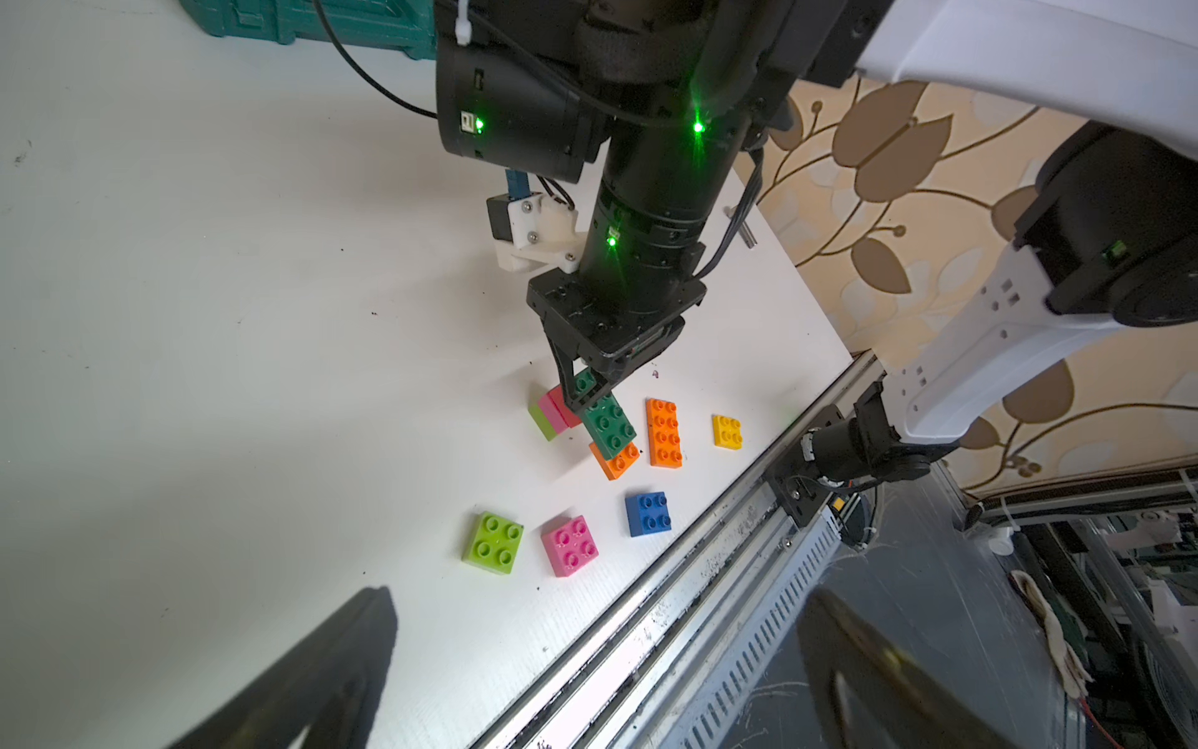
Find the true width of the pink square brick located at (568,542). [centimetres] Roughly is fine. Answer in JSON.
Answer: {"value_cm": 3}
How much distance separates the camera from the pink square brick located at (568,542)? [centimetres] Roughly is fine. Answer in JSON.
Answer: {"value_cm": 31}
